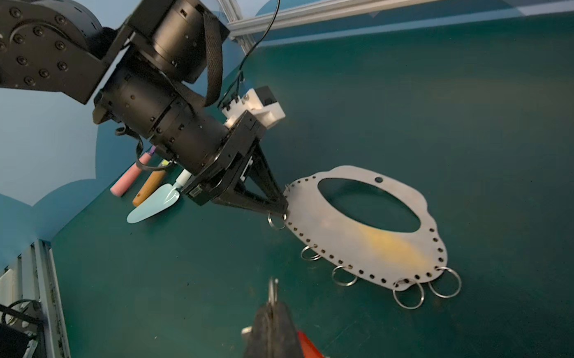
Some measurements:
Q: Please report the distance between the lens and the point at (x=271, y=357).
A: Close to 2.9 inches.
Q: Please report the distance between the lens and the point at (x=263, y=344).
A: Close to 3.1 inches.
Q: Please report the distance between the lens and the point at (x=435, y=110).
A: Close to 14.6 inches.
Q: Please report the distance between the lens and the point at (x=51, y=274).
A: Close to 19.4 inches.
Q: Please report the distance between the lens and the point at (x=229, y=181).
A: Close to 10.0 inches.
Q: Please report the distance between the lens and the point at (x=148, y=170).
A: Close to 22.4 inches.
